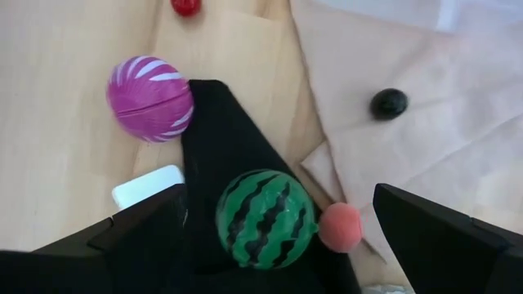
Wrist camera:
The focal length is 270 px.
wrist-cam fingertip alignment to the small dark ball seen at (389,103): 8.4 centimetres right and 1.9 centimetres up
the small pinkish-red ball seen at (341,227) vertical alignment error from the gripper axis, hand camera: 5.9 centimetres down
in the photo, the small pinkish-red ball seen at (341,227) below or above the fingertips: below
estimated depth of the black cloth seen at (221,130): 19.8 centimetres
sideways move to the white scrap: 9.4 centimetres left
